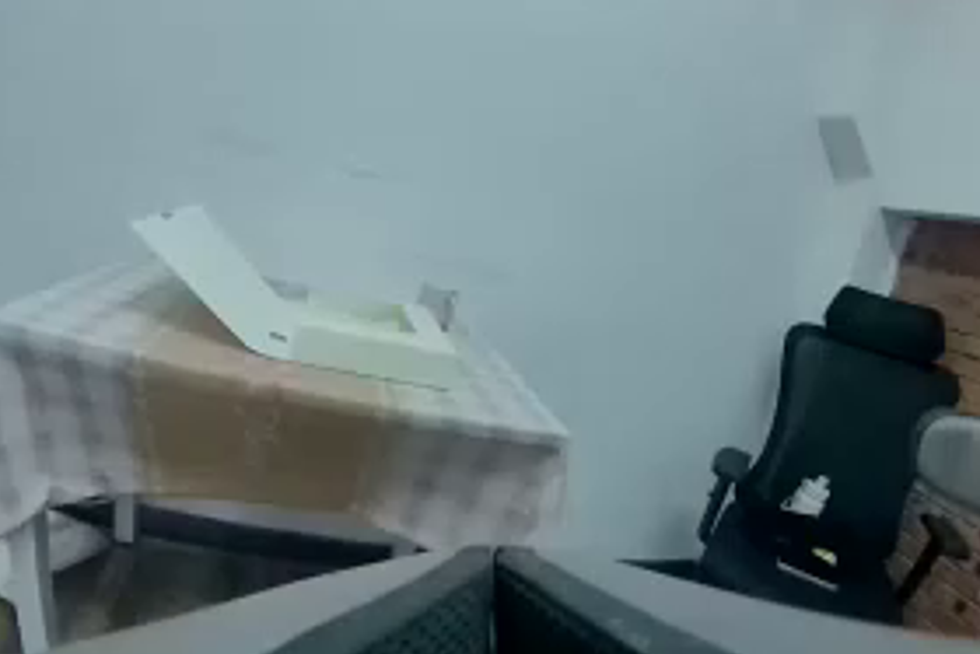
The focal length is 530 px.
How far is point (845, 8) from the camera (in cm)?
143.3
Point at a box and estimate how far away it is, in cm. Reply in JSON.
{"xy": [309, 327], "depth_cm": 72.1}
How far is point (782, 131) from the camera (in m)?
1.447
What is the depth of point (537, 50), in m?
1.227
